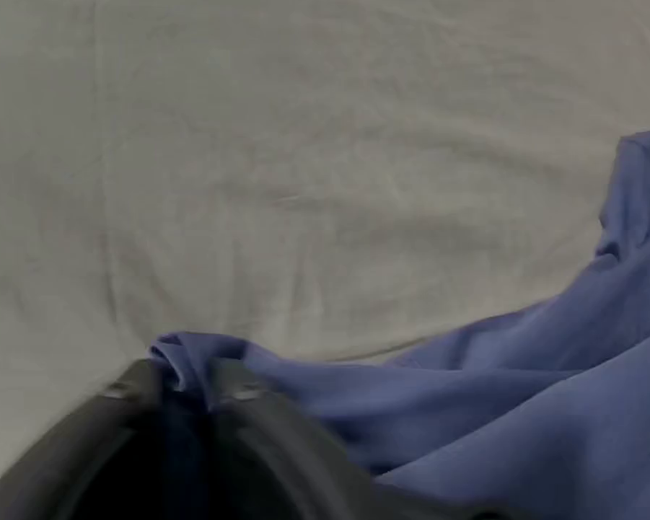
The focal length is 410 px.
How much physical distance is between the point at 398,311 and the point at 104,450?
0.092 meters

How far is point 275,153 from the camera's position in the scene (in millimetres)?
147

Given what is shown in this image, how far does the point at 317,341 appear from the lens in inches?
4.73

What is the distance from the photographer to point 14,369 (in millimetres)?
91

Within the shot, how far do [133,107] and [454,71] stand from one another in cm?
16.1

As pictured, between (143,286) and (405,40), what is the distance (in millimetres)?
183

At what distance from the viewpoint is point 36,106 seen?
131 mm

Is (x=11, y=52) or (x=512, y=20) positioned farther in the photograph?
(x=512, y=20)

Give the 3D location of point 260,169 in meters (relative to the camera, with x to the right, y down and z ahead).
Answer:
(-0.022, -0.032, 0.142)

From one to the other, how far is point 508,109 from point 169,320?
186 mm

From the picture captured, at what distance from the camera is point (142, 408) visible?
3.20 inches

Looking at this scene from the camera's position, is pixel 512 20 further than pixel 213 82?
Yes

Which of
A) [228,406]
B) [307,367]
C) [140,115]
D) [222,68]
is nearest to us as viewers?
[228,406]

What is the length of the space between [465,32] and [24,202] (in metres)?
0.253

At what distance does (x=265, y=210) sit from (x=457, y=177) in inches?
3.17

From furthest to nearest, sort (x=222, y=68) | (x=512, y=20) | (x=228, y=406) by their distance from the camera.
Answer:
1. (x=512, y=20)
2. (x=222, y=68)
3. (x=228, y=406)

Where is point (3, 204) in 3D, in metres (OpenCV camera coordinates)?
(-0.109, -0.016, 0.110)

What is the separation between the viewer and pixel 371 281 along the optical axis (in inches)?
5.23

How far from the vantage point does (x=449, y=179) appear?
0.527 ft

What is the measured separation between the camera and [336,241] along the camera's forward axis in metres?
0.136

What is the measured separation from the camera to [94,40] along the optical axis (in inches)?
6.12

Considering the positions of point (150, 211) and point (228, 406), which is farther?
point (150, 211)

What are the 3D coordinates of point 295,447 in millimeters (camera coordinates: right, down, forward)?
(-3, 35, 73)
